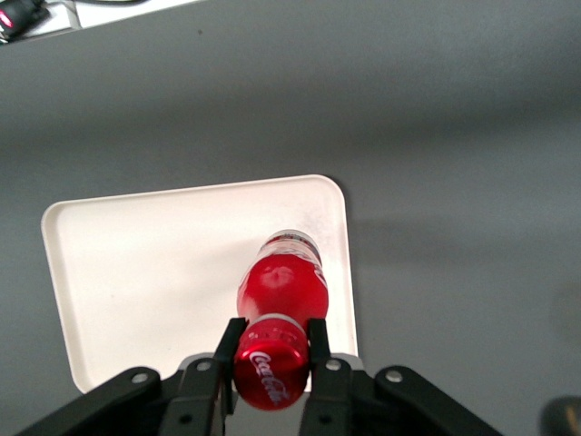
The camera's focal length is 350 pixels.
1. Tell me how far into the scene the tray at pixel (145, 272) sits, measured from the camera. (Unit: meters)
~0.438 meters
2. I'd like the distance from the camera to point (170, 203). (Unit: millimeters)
~423 millimeters
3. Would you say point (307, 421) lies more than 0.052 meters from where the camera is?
yes
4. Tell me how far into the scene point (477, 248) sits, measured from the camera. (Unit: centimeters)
~40.1 centimeters
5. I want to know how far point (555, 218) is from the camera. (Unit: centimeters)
~39.0 centimeters
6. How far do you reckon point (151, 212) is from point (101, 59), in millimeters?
~188 millimeters
